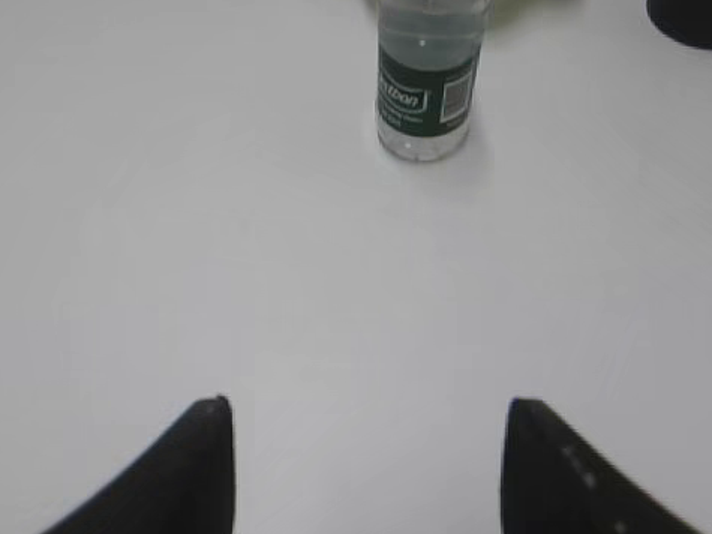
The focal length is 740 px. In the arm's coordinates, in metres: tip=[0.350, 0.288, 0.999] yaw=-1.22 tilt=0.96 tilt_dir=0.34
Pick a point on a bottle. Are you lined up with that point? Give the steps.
Bottle: pixel (429, 56)
Where the gripper would land if lowered vertically: below the image
Error right in the image ≈ 0.038 m
Error up in the image ≈ 0.266 m
Image right, in the arm's axes = (cos(yaw), sin(yaw)) = (cos(-1.22), sin(-1.22)) = (0.344, -0.939)
Image up, in the arm's axes = (-sin(yaw), cos(yaw)) = (0.939, 0.344)
Move = error right × image right + error up × image up = 0.038 × (0.344, -0.939) + 0.266 × (0.939, 0.344) = (0.263, 0.056) m
Goal = tip + move = (0.350, 0.288) + (0.263, 0.056) = (0.613, 0.344) m
Distance to move = √(0.263² + 0.056²) = 0.269 m
Lined up (within 0.02 m)? 0.269 ≥ 0.02, so no
